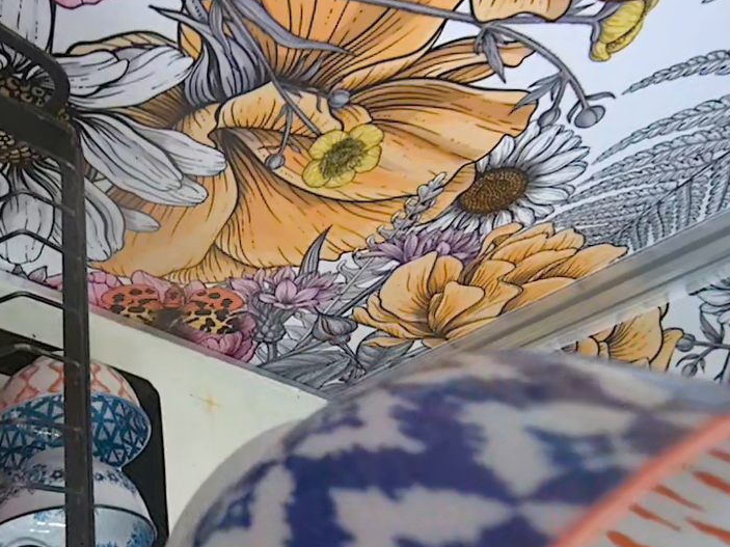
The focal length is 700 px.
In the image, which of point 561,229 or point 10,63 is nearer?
point 10,63

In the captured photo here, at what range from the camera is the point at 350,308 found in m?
0.736

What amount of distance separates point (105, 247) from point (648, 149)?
436 mm

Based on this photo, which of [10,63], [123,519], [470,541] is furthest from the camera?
[123,519]

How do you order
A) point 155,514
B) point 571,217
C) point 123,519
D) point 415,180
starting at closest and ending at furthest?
point 123,519 < point 155,514 < point 415,180 < point 571,217

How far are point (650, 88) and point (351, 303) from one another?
0.292 metres

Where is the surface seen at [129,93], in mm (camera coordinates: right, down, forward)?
(-157, -111, 456)

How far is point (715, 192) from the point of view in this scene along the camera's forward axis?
0.714 m

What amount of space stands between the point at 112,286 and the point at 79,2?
27.3 centimetres

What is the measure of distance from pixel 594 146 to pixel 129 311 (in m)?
0.410

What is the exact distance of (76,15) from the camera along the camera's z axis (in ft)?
1.322

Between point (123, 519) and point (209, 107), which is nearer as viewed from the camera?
point (123, 519)

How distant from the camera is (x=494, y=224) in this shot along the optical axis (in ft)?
2.222

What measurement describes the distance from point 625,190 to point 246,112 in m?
0.345

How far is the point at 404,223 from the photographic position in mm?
645

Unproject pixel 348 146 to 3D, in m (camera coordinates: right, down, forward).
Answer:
(-0.019, -0.085, 0.549)

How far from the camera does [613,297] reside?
0.779 meters

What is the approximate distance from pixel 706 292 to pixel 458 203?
0.872 ft

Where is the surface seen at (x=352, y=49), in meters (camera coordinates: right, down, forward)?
(-0.015, -0.131, 0.483)

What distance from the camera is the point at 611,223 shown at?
28.32 inches

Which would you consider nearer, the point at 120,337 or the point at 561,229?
the point at 120,337

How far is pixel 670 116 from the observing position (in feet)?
2.024

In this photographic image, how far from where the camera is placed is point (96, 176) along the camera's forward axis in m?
0.504
